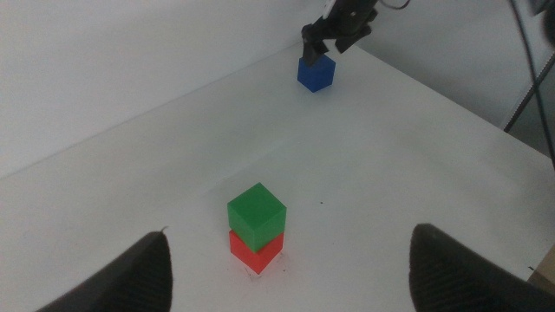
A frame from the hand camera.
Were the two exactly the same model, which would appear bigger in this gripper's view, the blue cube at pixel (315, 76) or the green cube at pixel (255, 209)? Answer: the green cube
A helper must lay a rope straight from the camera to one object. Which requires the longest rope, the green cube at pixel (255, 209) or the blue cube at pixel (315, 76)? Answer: the blue cube
